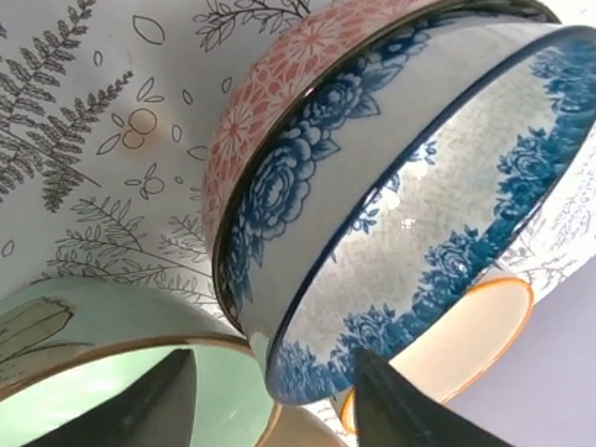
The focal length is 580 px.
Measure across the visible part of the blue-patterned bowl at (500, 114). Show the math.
True size ≈ 8.9 cm
Edges: (250, 338), (551, 23)
Size in the image = √((551 − 250)² + (338 − 23)²) = 436 px
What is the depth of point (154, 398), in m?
0.104
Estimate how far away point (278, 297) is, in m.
0.116
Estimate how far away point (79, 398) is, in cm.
21.5
